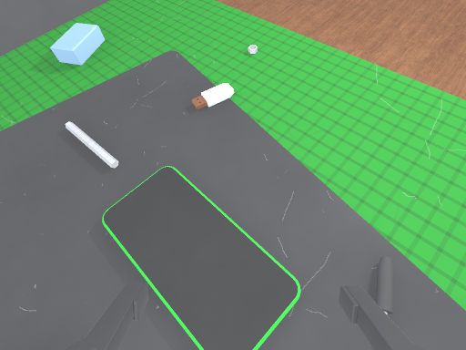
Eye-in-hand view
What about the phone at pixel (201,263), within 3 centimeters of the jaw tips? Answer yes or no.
No.

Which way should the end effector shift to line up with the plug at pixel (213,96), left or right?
Left, no doubt.

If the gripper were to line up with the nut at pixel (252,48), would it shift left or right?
From what I can see, right.

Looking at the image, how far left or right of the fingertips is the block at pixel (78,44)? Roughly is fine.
It's 19 centimeters to the left.

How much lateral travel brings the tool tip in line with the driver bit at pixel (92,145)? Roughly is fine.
About 13 centimeters to the left, I think.

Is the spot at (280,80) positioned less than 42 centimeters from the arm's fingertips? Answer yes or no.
Yes.

